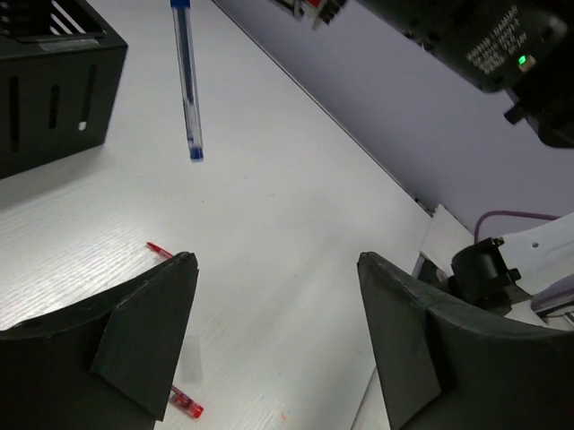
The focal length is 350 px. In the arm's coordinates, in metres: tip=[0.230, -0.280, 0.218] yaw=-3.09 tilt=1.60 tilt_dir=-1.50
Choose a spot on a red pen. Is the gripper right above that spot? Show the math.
Red pen: at (180, 399)
Where the gripper would land: (155, 385)
Error right in the picture ~ 0.022 m
Error up in the picture ~ -0.008 m
Picture right, in the arm's axes = (cos(yaw), sin(yaw)) = (cos(-3.09), sin(-3.09)) = (-0.999, -0.052)
Picture up, in the arm's axes = (-sin(yaw), cos(yaw)) = (0.052, -0.999)
Move = error right * picture right + error up * picture up = 0.022 * (-0.999, -0.052) + (-0.008) * (0.052, -0.999) = (-0.022, 0.007) m
Goal = tip + move = (0.230, -0.280) + (-0.022, 0.007) = (0.208, -0.273) m
Distance to move = sqrt((-0.022)**2 + 0.007**2) = 0.023 m
Lined up (within 0.02 m)? 0.023 >= 0.02, so no
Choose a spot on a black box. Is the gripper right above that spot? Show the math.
Black box: at (60, 71)
Where the gripper would land: (155, 385)
Error right in the picture ~ -0.146 m
Error up in the picture ~ 0.176 m
Picture right, in the arm's axes = (cos(yaw), sin(yaw)) = (cos(-3.09), sin(-3.09)) = (-0.999, -0.052)
Picture up, in the arm's axes = (-sin(yaw), cos(yaw)) = (0.052, -0.999)
Move = error right * picture right + error up * picture up = -0.146 * (-0.999, -0.052) + 0.176 * (0.052, -0.999) = (0.155, -0.168) m
Goal = tip + move = (0.230, -0.280) + (0.155, -0.168) = (0.385, -0.448) m
Distance to move = sqrt(0.155**2 + (-0.168)**2) = 0.229 m
Lined up (within 0.02 m)? 0.229 >= 0.02, so no
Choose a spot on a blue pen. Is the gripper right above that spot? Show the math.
Blue pen: at (184, 13)
Where the gripper would land: (155, 385)
Error right in the picture ~ -0.071 m (as if seen from straight overhead; perspective puts the point's pixel right of the landing spot)
Error up in the picture ~ 0.119 m
Picture right, in the arm's axes = (cos(yaw), sin(yaw)) = (cos(-3.09), sin(-3.09)) = (-0.999, -0.052)
Picture up, in the arm's axes = (-sin(yaw), cos(yaw)) = (0.052, -0.999)
Move = error right * picture right + error up * picture up = -0.071 * (-0.999, -0.052) + 0.119 * (0.052, -0.999) = (0.077, -0.115) m
Goal = tip + move = (0.230, -0.280) + (0.077, -0.115) = (0.307, -0.395) m
Distance to move = sqrt(0.077**2 + (-0.115)**2) = 0.138 m
Lined up (within 0.02 m)? 0.138 >= 0.02, so no
